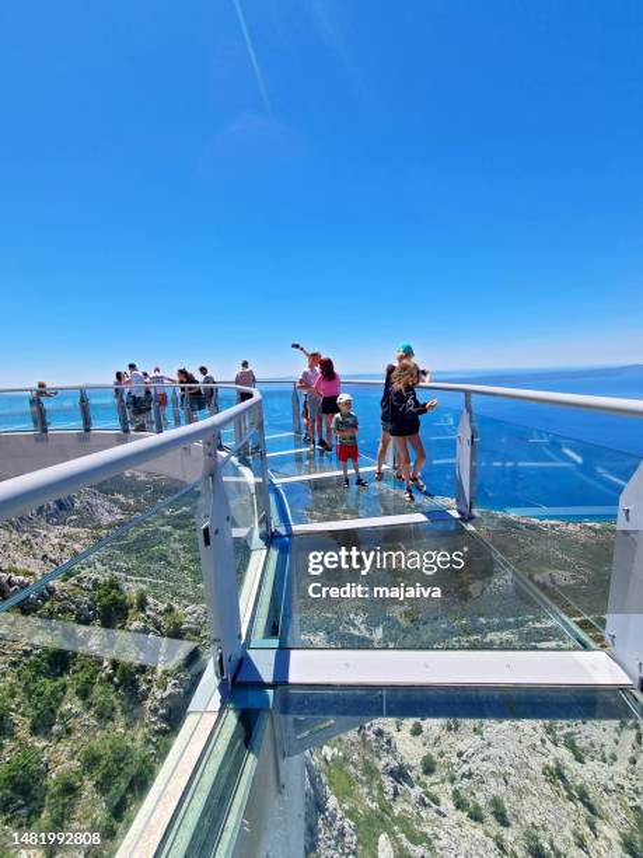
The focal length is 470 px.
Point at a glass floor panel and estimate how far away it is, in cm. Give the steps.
Pixel: (402, 595)
Edge pixels: (268, 583), (556, 614)
Apparent span = sqrt((556 - 268)^2 + (614 - 583)^2) = 290 px
Real span: about 188.0 cm
Distance = focal length * real span / apparent span = 470 * 188.0 / 290 = 304.7 cm
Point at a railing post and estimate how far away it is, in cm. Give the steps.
Pixel: (219, 567)
Edge pixels: (210, 438), (227, 682)
Apparent span = sqrt((227 - 210)^2 + (682 - 438)^2) = 245 px
Real span: about 117.4 cm
Distance = focal length * real span / apparent span = 470 * 117.4 / 245 = 225.2 cm
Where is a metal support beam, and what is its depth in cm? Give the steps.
Pixel: (432, 669)
Edge pixels: (241, 666), (628, 677)
Apparent span = sqrt((628 - 241)^2 + (677 - 666)^2) = 387 px
Real span: about 200.1 cm
Distance = focal length * real span / apparent span = 470 * 200.1 / 387 = 243.0 cm
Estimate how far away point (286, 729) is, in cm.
225.3
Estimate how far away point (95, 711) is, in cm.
148.8
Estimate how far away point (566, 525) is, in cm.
286.6
